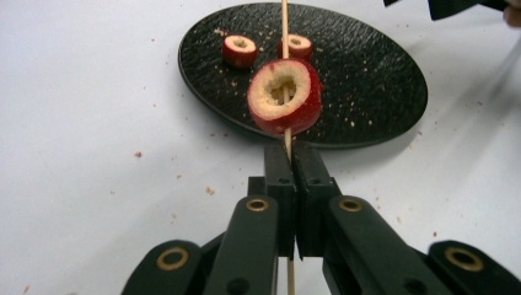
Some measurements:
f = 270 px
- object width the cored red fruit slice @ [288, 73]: 0.025 m.
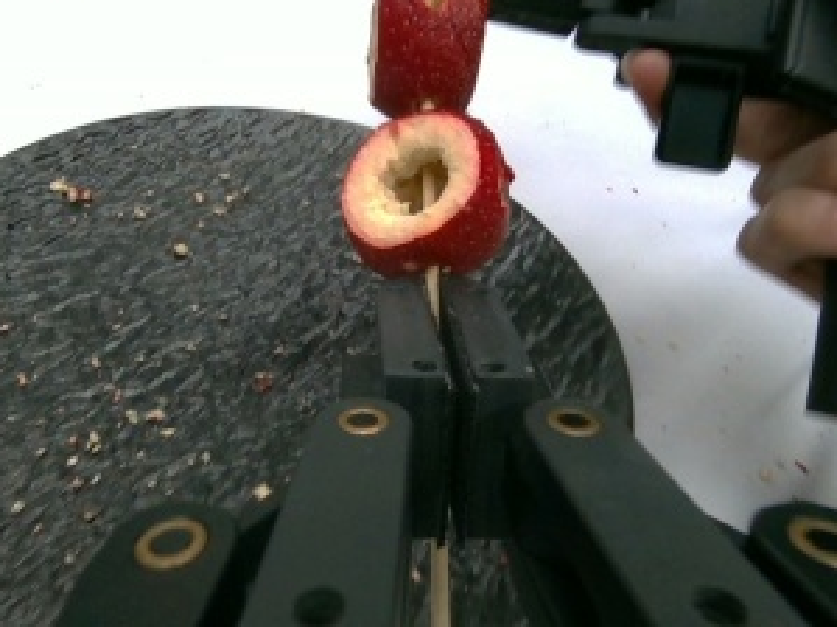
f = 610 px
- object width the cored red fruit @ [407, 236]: 0.027 m.
